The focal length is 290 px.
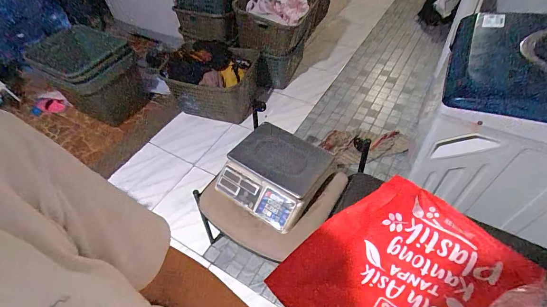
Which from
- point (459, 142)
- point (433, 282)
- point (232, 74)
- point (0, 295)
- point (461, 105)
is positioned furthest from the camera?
point (232, 74)

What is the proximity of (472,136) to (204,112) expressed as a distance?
67.11 inches

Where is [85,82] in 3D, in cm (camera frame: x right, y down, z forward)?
(-135.9, -51.2, 212.6)

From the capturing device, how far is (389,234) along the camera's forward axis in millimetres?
591

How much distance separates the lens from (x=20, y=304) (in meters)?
0.169

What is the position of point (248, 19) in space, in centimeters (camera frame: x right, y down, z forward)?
(-16.6, -89.6, 196.8)

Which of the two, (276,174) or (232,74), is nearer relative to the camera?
(276,174)

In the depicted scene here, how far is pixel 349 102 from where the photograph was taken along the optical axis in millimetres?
2012

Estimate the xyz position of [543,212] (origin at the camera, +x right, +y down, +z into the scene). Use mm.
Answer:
(640, 139, 699)

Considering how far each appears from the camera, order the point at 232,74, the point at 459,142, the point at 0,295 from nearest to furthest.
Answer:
the point at 0,295
the point at 459,142
the point at 232,74

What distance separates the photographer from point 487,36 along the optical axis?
739 millimetres

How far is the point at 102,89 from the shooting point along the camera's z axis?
7.135 ft

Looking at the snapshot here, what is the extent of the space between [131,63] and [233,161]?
1619 millimetres

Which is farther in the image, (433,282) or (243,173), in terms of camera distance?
(243,173)

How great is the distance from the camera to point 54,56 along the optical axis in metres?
2.242

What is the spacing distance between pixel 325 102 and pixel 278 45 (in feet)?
1.671

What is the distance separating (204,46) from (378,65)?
4.173ft

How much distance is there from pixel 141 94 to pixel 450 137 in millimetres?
2087

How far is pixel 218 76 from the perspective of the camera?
6.694 feet

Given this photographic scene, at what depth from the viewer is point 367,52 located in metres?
2.410

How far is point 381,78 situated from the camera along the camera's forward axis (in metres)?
2.043

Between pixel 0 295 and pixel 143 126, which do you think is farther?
pixel 143 126

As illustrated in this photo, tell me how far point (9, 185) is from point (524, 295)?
532mm
